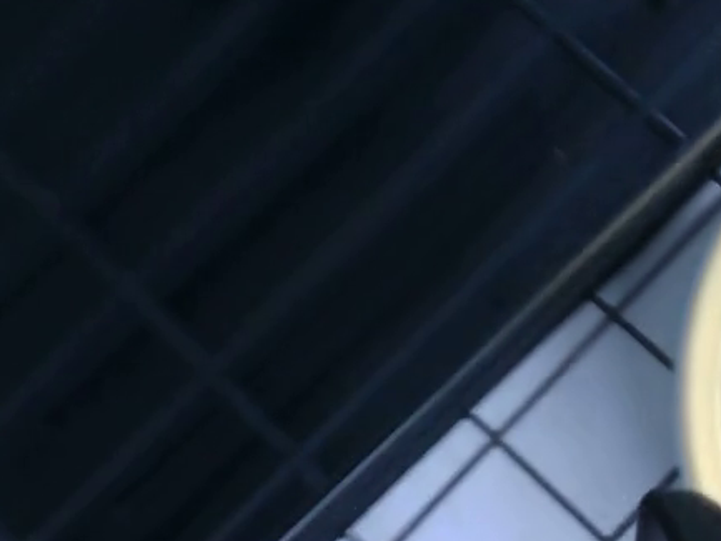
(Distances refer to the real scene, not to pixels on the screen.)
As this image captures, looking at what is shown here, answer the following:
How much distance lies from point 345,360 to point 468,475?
5.3cm

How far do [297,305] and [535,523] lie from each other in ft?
0.303

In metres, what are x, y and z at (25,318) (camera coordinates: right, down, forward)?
(-0.093, 0.013, 0.279)

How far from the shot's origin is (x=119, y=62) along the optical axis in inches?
11.46

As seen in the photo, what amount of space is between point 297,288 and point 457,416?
6.1 centimetres

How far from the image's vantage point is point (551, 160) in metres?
0.278

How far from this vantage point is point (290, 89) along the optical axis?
0.288 meters

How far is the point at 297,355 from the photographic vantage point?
0.275 meters

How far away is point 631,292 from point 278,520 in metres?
0.127

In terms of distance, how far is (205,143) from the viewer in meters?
0.287

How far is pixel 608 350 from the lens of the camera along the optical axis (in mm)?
301

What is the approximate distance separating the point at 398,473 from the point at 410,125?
0.099 m

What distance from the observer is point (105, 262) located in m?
0.284

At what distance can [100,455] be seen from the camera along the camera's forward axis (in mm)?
271

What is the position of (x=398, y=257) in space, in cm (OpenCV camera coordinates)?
(1.1, -0.4, 27.8)

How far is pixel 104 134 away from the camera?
0.288 metres

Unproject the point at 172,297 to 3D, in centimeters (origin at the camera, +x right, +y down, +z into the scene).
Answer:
(-5.2, 0.7, 28.1)
